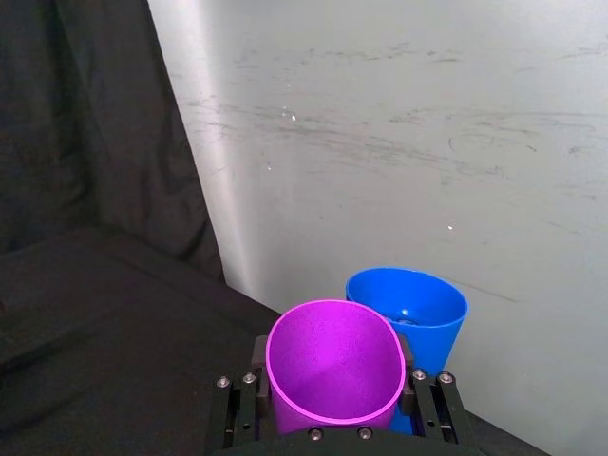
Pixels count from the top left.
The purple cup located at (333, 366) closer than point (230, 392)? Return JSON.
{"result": false}

